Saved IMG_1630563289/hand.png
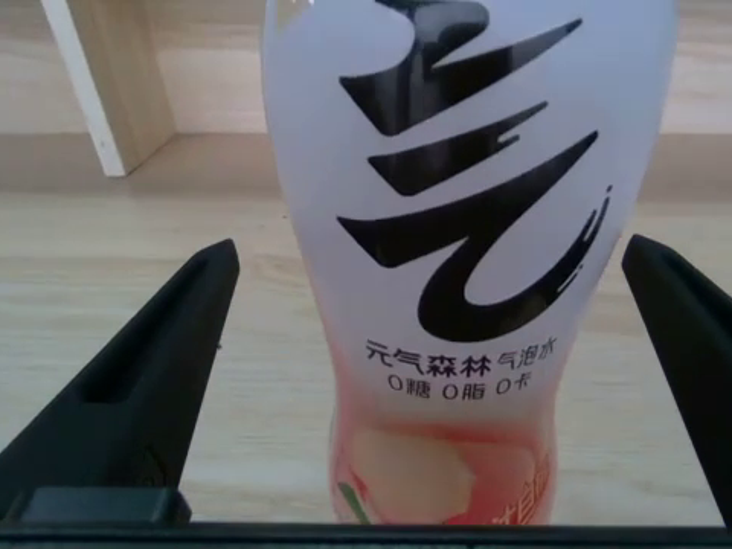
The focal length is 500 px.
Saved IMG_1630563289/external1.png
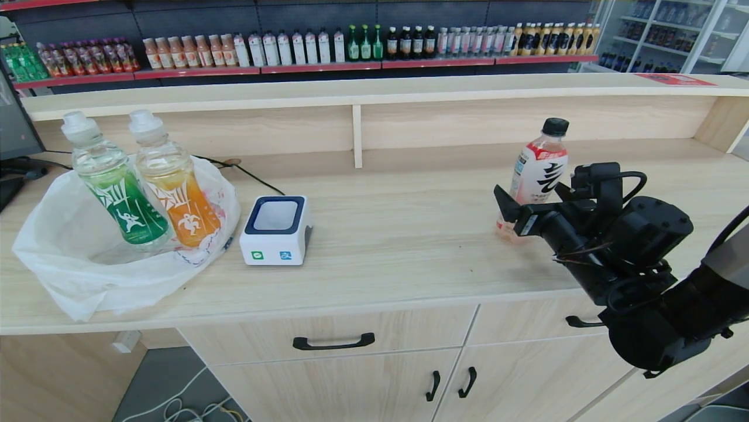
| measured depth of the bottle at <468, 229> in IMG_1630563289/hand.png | 6.8 centimeters |
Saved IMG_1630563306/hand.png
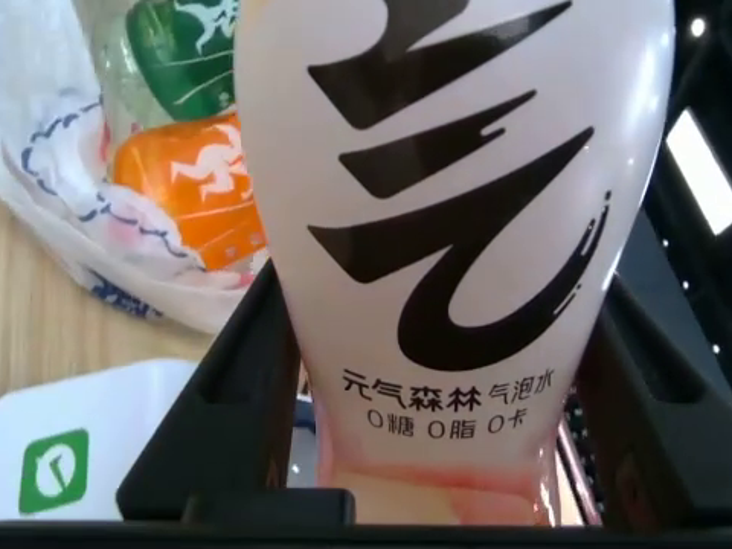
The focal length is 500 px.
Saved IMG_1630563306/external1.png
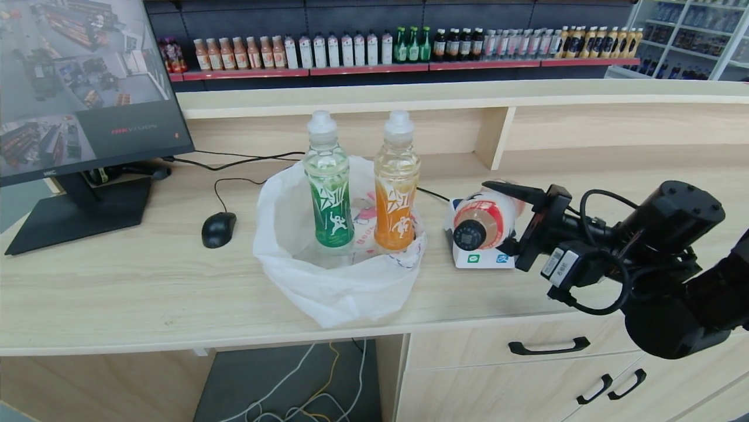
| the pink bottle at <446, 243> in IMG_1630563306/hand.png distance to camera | 6.8 centimeters |
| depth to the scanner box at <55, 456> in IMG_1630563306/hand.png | 14.3 centimeters |
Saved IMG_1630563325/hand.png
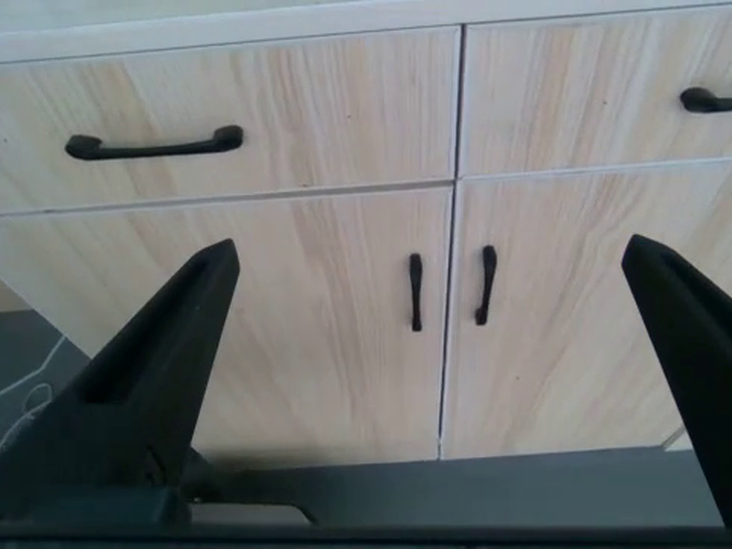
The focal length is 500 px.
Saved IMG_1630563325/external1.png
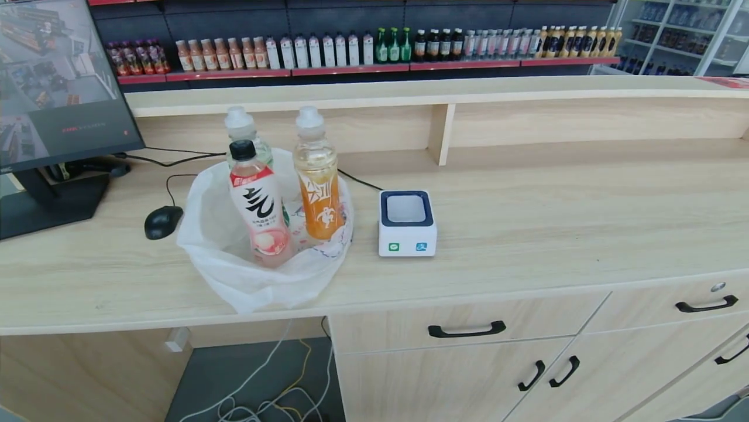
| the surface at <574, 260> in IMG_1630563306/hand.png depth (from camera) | 7.1 centimeters |
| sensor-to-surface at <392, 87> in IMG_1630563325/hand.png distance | 37.1 centimeters |
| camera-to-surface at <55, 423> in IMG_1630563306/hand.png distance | 14.7 centimeters |
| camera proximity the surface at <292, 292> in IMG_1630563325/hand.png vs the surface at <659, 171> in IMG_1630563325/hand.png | The surface at <659, 171> in IMG_1630563325/hand.png |
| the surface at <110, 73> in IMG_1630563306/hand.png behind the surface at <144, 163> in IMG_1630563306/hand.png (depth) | 4.9 centimeters |
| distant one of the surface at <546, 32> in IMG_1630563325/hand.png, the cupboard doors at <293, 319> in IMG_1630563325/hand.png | The cupboard doors at <293, 319> in IMG_1630563325/hand.png |
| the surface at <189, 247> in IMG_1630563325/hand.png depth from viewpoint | 51.9 centimeters |
